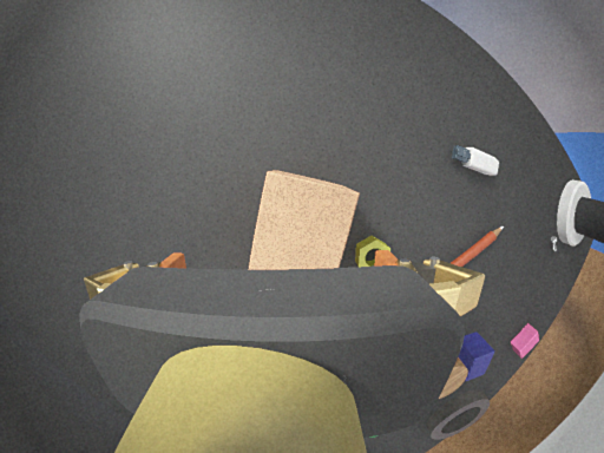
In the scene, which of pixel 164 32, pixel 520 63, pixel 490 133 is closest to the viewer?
pixel 164 32

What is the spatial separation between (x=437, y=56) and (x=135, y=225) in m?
0.32

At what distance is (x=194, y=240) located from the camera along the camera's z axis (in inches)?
7.76

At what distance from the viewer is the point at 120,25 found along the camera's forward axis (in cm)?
14.2

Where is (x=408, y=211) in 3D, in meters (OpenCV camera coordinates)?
(0.090, -0.012, 0.194)

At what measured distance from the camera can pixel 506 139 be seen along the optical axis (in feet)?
0.58

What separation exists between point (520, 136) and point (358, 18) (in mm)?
203

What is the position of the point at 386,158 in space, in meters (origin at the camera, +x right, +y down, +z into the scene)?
(0.067, -0.054, 0.183)

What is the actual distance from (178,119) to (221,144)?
46mm

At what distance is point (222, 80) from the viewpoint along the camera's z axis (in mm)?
166

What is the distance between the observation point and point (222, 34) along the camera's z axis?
0.15m

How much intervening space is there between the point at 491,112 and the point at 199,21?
283 mm

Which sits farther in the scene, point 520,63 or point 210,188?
point 520,63

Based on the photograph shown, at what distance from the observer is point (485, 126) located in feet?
0.57

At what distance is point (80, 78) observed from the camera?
0.15 metres

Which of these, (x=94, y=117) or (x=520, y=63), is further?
(x=520, y=63)

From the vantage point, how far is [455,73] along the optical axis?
0.535ft
